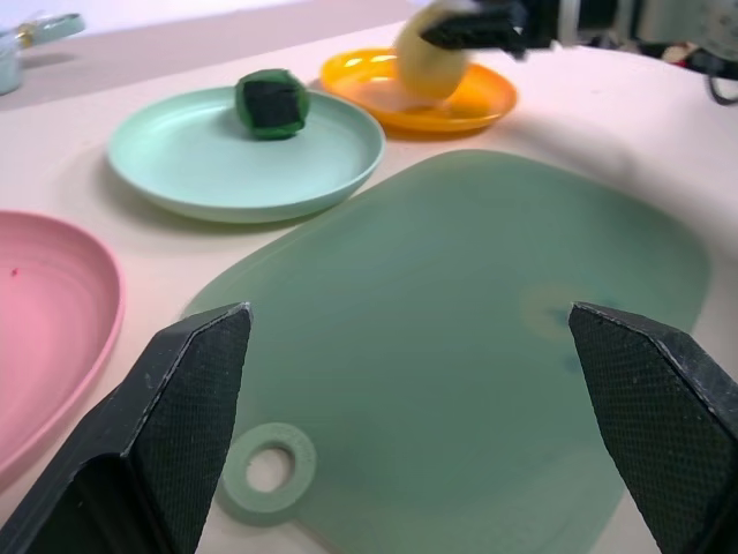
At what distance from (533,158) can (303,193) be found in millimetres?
197

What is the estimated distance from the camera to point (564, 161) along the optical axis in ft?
1.238

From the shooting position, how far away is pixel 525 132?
419mm

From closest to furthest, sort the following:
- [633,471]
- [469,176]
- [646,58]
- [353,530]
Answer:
[633,471], [353,530], [469,176], [646,58]

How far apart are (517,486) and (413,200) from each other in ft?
0.654

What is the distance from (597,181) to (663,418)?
1.079ft

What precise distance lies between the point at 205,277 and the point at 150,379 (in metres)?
0.191

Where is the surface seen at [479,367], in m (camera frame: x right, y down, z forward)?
(0.051, 0.041, 0.212)

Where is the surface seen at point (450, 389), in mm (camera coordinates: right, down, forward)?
(36, 49, 202)

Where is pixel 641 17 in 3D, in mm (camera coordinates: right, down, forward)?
(182, -174, 299)

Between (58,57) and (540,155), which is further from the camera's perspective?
(58,57)

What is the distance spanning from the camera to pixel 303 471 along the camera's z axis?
169 mm

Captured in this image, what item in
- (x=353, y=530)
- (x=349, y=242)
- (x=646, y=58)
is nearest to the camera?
(x=353, y=530)

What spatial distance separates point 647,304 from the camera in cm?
25.1

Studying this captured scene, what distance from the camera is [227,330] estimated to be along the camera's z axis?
0.288ft

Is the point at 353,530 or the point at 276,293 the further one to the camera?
the point at 276,293

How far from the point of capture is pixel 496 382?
0.676ft

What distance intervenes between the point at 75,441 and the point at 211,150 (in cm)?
32.8

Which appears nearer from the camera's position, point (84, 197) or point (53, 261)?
point (53, 261)

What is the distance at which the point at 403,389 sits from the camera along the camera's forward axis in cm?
20.0

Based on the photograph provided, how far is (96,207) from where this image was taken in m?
0.292

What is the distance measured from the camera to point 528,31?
0.333m

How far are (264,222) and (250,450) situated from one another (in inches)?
5.78
